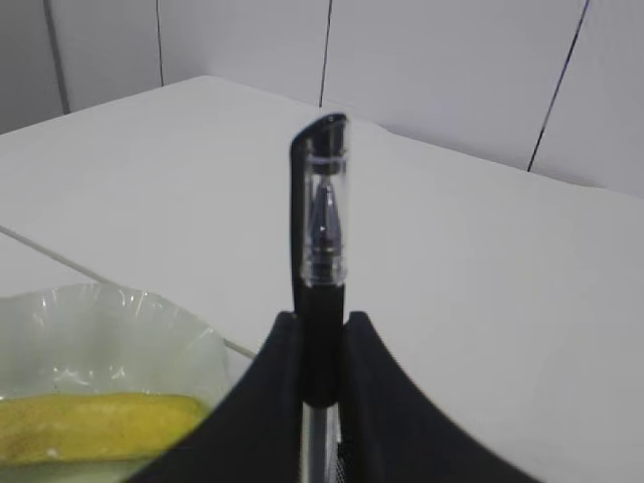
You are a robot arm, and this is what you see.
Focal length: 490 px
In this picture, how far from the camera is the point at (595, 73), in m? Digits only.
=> 0.745
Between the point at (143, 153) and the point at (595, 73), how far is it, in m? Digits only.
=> 0.680
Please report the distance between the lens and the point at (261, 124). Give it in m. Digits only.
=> 0.870
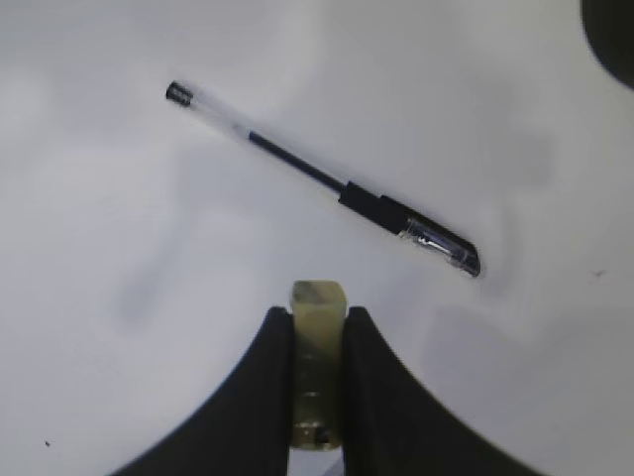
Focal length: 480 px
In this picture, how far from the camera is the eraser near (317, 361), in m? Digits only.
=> 0.102
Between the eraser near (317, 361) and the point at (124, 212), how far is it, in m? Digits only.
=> 0.134
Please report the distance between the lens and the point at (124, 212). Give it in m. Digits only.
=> 0.204
